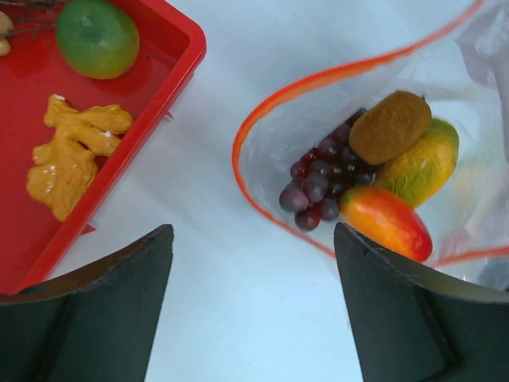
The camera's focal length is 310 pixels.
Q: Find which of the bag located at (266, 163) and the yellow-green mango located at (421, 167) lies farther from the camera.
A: bag
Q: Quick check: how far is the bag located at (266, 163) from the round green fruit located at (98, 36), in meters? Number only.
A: 0.205
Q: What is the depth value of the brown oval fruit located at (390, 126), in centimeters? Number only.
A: 25.6
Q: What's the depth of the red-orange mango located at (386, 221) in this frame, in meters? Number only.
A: 0.252
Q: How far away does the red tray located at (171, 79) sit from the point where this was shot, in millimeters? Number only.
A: 270
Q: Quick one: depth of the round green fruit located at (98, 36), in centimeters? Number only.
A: 28.4
